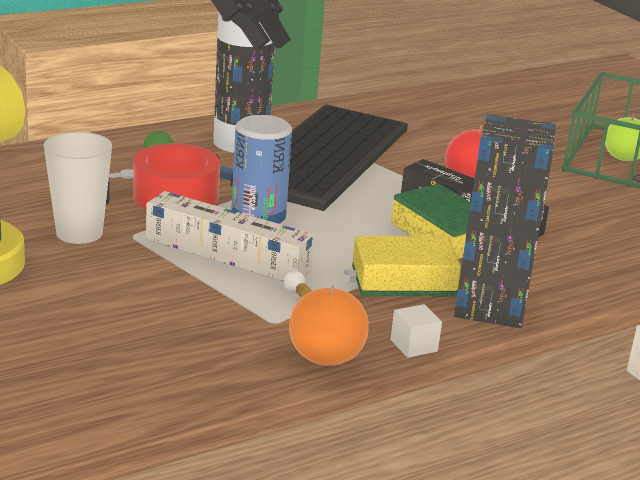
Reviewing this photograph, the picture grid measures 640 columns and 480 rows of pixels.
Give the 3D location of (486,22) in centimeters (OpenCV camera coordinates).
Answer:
(69.1, -90.3, 508.8)

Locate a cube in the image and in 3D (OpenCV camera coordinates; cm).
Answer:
[416,330], at (9.6, 9.0, 122.1)

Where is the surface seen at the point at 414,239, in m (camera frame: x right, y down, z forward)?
(0.106, -0.001, 1.375)

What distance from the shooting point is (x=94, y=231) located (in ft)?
4.564

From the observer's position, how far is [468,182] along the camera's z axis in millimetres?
1523

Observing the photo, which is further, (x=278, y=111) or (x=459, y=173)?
(x=278, y=111)

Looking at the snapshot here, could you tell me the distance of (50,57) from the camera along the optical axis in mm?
3144

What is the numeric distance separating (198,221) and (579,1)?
174.45 inches

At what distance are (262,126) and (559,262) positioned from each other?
383mm

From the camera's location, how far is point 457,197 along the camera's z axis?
148.2 cm

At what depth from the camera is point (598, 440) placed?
8.401ft

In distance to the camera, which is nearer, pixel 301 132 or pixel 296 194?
pixel 296 194

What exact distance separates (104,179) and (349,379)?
0.380 m

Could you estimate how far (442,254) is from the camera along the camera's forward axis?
4.424 feet

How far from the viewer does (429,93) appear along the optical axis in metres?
1.903

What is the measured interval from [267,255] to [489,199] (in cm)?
25.7

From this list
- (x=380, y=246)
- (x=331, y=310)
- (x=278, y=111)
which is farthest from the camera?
(x=278, y=111)

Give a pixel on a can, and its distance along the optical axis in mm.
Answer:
(261,167), 1411 mm

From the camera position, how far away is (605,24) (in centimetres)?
519.1
